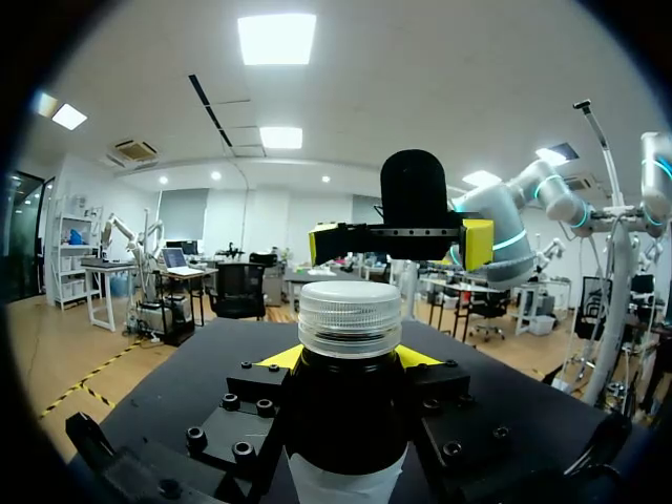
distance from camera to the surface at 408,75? ~1.3 metres
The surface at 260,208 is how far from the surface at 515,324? ~5.1 metres
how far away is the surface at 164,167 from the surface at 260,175 ~1.8 metres
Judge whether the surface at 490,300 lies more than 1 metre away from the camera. yes
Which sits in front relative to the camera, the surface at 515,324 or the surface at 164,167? the surface at 164,167
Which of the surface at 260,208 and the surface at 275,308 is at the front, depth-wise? the surface at 275,308
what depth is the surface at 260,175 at ~3.3 metres
